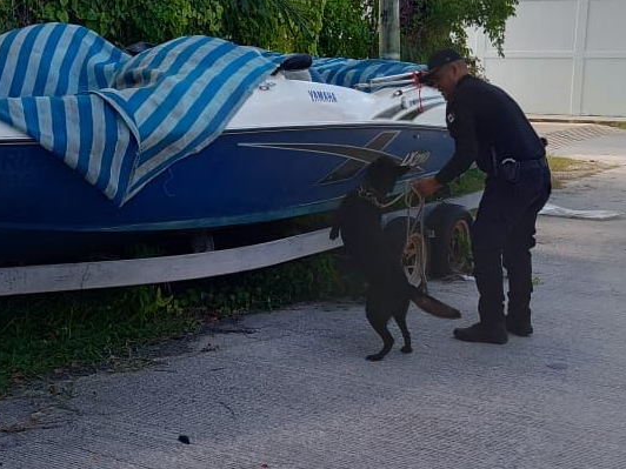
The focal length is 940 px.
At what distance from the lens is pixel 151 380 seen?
4969 mm

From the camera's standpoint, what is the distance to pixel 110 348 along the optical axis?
17.7 ft

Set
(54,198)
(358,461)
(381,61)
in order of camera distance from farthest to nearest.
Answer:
(381,61)
(54,198)
(358,461)

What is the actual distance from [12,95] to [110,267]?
3.75 feet

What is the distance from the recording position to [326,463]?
13.1 ft

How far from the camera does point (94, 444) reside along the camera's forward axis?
13.6 ft

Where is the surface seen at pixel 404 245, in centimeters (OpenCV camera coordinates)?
(61, 7, 634)

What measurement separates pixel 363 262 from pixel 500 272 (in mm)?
941

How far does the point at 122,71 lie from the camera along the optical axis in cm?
551

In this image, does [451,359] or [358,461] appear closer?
[358,461]

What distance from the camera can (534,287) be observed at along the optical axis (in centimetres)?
724

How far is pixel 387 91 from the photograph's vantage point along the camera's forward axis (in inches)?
276

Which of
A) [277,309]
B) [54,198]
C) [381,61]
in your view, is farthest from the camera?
[381,61]

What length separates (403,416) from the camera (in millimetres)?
4522

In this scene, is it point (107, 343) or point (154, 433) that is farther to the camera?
point (107, 343)

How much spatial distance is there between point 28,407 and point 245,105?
2.18m

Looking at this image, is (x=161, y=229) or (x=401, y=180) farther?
(x=401, y=180)

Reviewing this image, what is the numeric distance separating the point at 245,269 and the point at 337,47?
5.75 m

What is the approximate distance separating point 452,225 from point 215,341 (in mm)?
2470

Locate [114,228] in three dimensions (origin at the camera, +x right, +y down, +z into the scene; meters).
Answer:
(-1.12, -0.03, 5.32)

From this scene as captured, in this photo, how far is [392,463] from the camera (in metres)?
3.99

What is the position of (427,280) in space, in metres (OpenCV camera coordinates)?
(0.89, 0.36, 7.36)

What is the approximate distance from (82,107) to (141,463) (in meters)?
1.94
